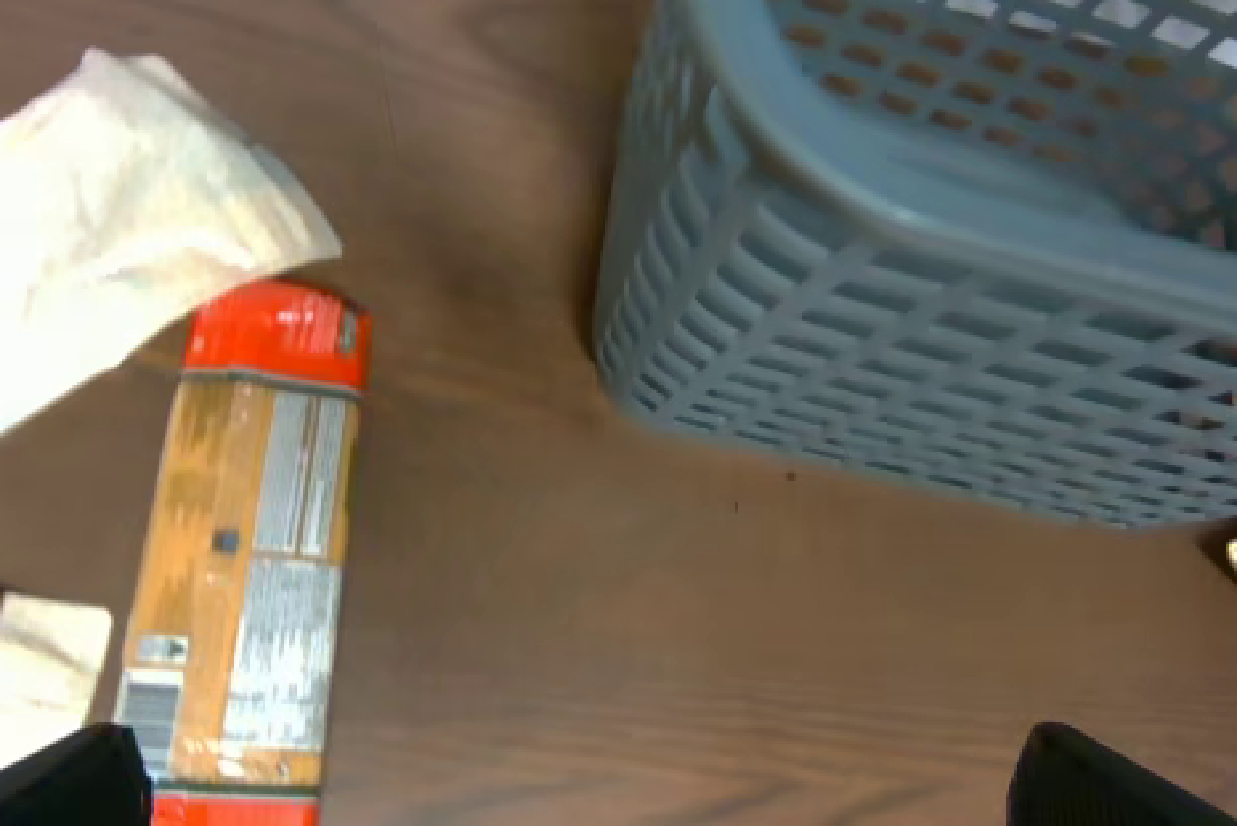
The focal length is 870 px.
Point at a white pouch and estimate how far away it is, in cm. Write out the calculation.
Location: (19, 248)
Edge pixels: (3, 120), (127, 351)
Apparent span = √((127 - 3)² + (351 - 120)²) = 262 px
True span ≈ 11.0 cm
Distance = focal length × true span / apparent span = 870 × 11.0 / 262 = 36.5 cm
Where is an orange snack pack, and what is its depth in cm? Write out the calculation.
Location: (237, 598)
Edge pixels: (133, 607), (336, 629)
Apparent span = √((336 - 133)² + (629 - 607)²) = 204 px
True span ≈ 8.6 cm
Distance = focal length × true span / apparent span = 870 × 8.6 / 204 = 36.7 cm
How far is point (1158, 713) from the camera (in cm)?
49.9
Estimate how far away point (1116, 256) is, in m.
0.20
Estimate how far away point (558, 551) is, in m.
0.44
